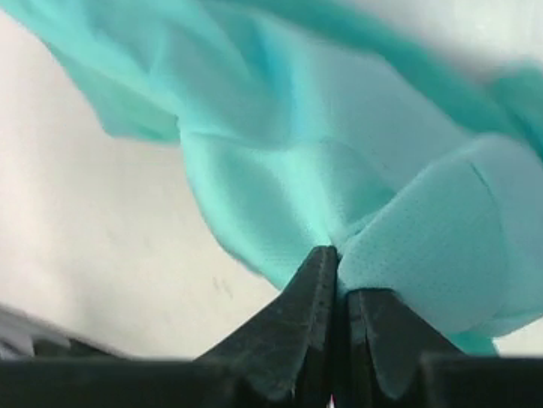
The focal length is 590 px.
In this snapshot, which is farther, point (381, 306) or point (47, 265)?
point (47, 265)

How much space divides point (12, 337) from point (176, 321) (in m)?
0.31

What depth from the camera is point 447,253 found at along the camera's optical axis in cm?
12.7

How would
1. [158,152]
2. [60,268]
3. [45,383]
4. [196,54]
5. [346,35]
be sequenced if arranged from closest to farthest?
1. [45,383]
2. [196,54]
3. [346,35]
4. [158,152]
5. [60,268]

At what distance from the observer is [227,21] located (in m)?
0.28

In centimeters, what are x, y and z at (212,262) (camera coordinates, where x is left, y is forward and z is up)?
(5.4, 57.6, -5.5)

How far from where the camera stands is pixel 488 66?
1.253ft

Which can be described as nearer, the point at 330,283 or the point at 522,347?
the point at 330,283

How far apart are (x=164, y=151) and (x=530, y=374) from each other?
1.862 feet

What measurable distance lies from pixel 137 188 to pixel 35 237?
0.20 metres

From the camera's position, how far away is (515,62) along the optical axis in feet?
1.22

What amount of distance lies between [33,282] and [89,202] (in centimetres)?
16.6

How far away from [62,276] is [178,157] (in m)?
0.25

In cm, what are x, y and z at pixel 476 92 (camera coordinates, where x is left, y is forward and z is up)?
(-13.7, 38.0, 7.5)

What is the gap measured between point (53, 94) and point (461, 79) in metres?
0.46

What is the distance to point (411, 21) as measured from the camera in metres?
0.41

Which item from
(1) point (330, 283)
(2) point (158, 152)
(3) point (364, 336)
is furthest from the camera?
(2) point (158, 152)

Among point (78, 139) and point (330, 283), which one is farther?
point (78, 139)

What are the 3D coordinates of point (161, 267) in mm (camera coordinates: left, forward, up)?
(109, 621, -63)

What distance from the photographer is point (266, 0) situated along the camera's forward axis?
0.47 meters

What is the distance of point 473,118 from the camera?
0.38 metres

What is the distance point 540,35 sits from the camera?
357 millimetres

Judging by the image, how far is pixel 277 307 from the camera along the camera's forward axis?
0.330 feet
